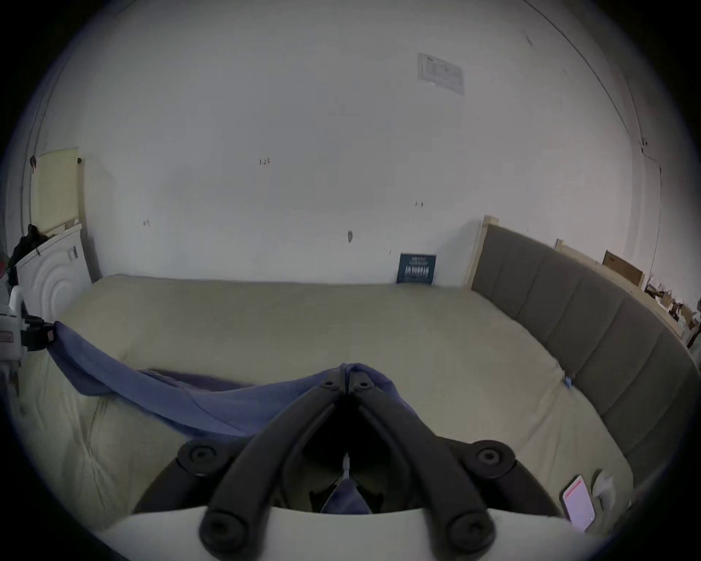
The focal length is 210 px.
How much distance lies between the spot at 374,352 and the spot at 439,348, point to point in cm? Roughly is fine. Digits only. 17
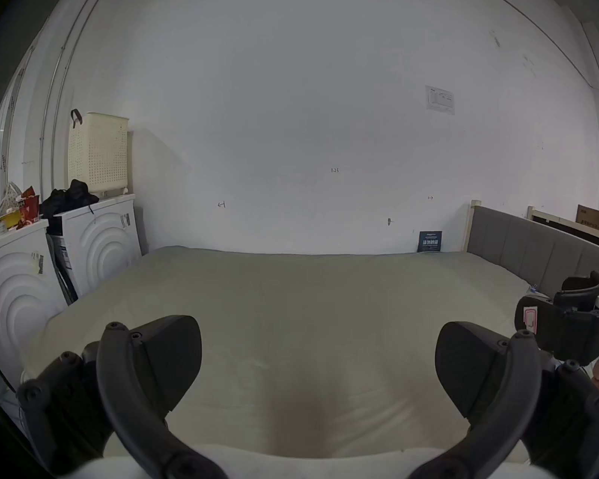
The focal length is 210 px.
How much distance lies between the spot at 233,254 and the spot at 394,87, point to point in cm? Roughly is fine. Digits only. 131
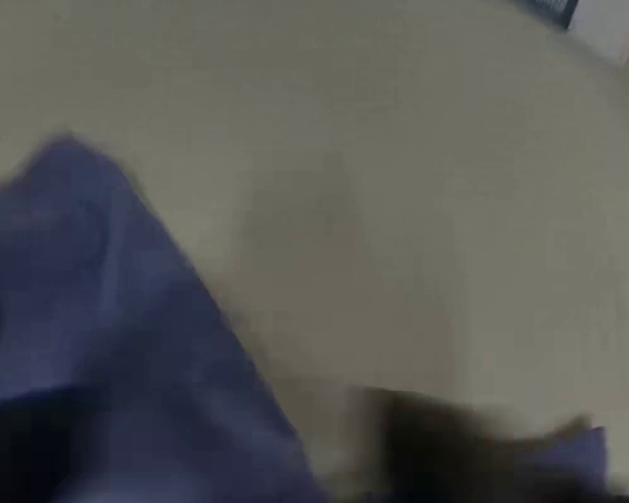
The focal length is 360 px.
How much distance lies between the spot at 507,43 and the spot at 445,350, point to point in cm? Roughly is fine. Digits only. 21
